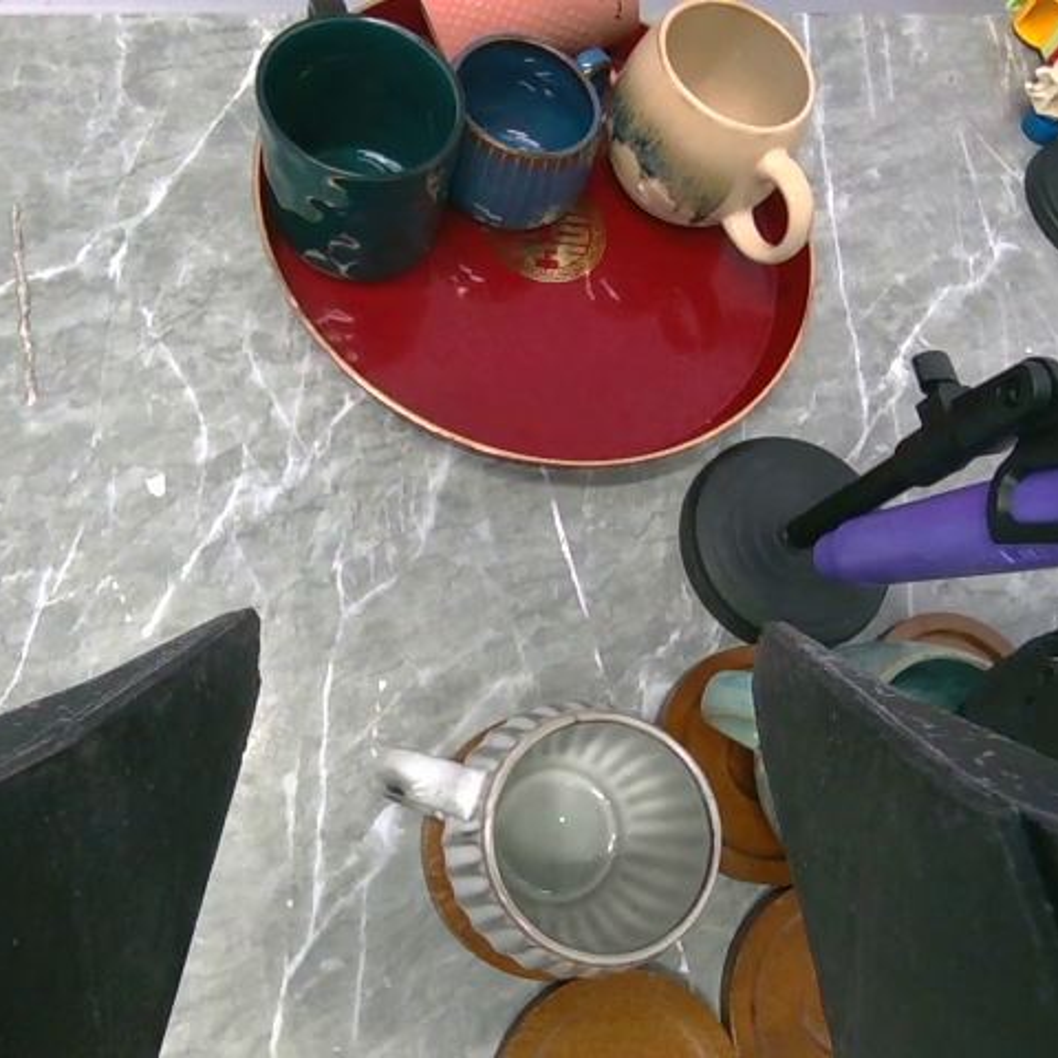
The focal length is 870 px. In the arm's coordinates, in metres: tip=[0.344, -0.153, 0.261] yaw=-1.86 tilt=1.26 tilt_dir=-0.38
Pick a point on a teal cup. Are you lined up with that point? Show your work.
Teal cup: at (358, 98)
Going straight down, the gripper lands at: (402, 753)
Error right in the image: about -0.041 m
Error up in the image: about 0.305 m
Image right, in the arm's axes = (cos(yaw), sin(yaw)) = (cos(-1.86), sin(-1.86)) = (-0.285, -0.958)
Image up, in the arm's axes = (-sin(yaw), cos(yaw)) = (0.958, -0.285)
Move = error right * image right + error up * image up = -0.041 * (-0.285, -0.958) + 0.305 * (0.958, -0.285) = (0.304, -0.048) m
Target = tip + move = (0.344, -0.153) + (0.304, -0.048) = (0.648, -0.201) m
Length of the move = sqrt(0.304^2 + (-0.048)^2) = 0.308 m
Lined up (within 0.02 m)? 0.308 >= 0.02, so no
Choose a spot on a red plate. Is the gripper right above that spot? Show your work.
Red plate: at (613, 336)
Going straight down, the gripper lands at: (402, 753)
Error right in the image: about 0.103 m
Error up in the image: about 0.229 m
Image right, in the arm's axes = (cos(yaw), sin(yaw)) = (cos(-1.86), sin(-1.86)) = (-0.285, -0.958)
Image up, in the arm's axes = (-sin(yaw), cos(yaw)) = (0.958, -0.285)
Move = error right * image right + error up * image up = 0.103 * (-0.285, -0.958) + 0.229 * (0.958, -0.285) = (0.190, -0.164) m
Target = tip + move = (0.344, -0.153) + (0.190, -0.164) = (0.534, -0.317) m
Length of the move = sqrt(0.190^2 + (-0.164)^2) = 0.251 m
Lined up (within 0.02 m)? 0.251 >= 0.02, so no
